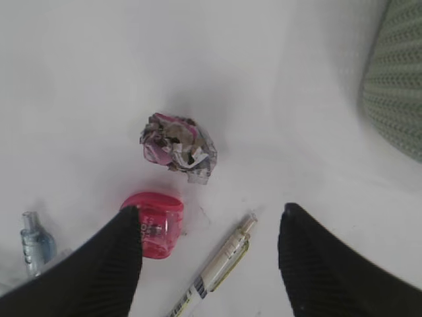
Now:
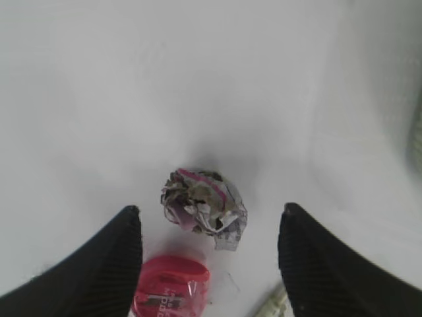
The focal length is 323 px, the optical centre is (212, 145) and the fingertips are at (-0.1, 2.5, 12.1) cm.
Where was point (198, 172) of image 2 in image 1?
[174, 117]
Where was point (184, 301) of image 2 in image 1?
[161, 229]
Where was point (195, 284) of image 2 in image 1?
[171, 216]
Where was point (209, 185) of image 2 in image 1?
[182, 124]
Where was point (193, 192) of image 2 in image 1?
[168, 131]
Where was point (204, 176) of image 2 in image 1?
[178, 120]
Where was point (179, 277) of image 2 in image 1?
[157, 208]
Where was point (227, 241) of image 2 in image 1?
[198, 176]
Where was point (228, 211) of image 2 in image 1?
[199, 148]
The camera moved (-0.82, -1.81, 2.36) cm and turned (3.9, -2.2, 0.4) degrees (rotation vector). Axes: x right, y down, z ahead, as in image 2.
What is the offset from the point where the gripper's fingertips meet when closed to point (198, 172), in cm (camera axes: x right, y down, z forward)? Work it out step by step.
In image 1: (174, 117)
Lens distortion: small
With the camera's turn undone = (174, 117) rotated by (-3.9, 2.2, -0.4) degrees = (187, 139)
Disparity in y = 139 - 172 = -33 px
Pixels from centre = 139 - 145 = -6 px
Depth = (focal length * move down - pixels from centre * move ahead) / disparity = (323 * (-1.81) - (-6) * 2.36) / (-33) = (-584.63 - (-14.16)) / (-33) = -570.47 / (-33) = 17.3 cm
Right of the camera = (x - centre x) * depth / focal length = (198 - 212) * 17.3 / 323 = -0.7 cm
Down from the camera = (y - centre y) * depth / focal length = (172 - 145) * 17.3 / 323 = 1.4 cm
From the fingertips = (right, down, depth) - fingertips = (-0.7, 1.4, 17.3) - (-0.1, 2.5, 12.1) = (-0.6, -1.1, 5.2) cm
If I closed now, would that point be between the fingertips? no
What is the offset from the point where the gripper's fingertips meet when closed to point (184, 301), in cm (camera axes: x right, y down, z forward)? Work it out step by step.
In image 1: (161, 229)
Lens distortion: small
With the camera's turn undone = (161, 229) rotated by (-3.9, 2.2, -0.4) degrees = (173, 253)
Disparity in y = 253 - 301 = -48 px
Pixels from centre = 253 - 145 = 108 px
Depth = (focal length * move down - pixels from centre * move ahead) / disparity = (323 * (-1.81) - 108 * 2.36) / (-48) = (-584.63 - 254.88) / (-48) = -839.51 / (-48) = 17.5 cm
Right of the camera ≈ -1.5 cm
Down from the camera ≈ 8.3 cm
From the fingertips = (right, down, depth) - fingertips = (-1.5, 8.3, 17.5) - (-0.1, 2.5, 12.1) = (-1.4, 5.8, 5.4) cm
If I closed now, would that point be between the fingertips? no
